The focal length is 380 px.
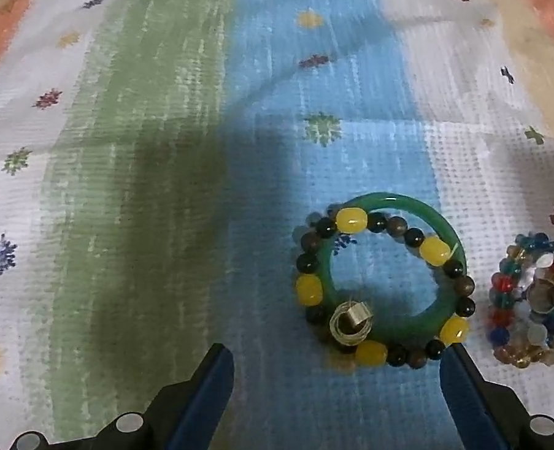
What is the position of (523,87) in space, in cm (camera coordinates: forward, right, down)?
(22.1, 17.6, -10.7)

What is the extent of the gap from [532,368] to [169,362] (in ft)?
0.578

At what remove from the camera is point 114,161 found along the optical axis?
19.8 centimetres

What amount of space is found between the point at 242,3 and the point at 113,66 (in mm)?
106

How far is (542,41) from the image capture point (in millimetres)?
256

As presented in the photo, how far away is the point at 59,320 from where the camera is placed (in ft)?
0.526

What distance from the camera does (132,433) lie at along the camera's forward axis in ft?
0.232

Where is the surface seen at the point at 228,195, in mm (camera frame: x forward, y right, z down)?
(189, -25, -15)

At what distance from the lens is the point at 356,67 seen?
0.222 meters

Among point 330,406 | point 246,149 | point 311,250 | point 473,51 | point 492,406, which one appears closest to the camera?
point 492,406

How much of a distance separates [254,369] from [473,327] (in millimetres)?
106

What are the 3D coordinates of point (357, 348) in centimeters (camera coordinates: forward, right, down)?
(15.6, 3.5, 5.4)

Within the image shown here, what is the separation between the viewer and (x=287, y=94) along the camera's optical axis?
0.214 meters

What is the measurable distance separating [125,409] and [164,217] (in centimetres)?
9.4

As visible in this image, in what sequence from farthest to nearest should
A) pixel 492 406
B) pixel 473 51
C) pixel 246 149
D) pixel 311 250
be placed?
1. pixel 473 51
2. pixel 246 149
3. pixel 311 250
4. pixel 492 406

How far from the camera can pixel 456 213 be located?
0.182 m

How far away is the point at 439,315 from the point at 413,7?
0.249 meters

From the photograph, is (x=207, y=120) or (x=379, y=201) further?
(x=207, y=120)

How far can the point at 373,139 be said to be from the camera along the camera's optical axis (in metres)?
0.200

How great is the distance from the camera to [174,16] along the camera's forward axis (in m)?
0.251

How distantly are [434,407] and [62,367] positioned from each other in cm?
17.6

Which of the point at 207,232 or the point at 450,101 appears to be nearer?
the point at 207,232

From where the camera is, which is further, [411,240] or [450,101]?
[450,101]
